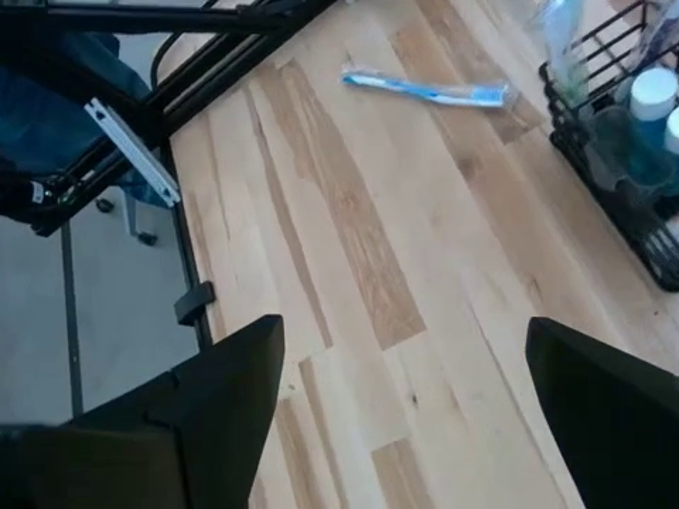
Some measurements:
the plastic-wrapped toothbrush seen at (480, 96) distance (gripper tips)	36.6 cm
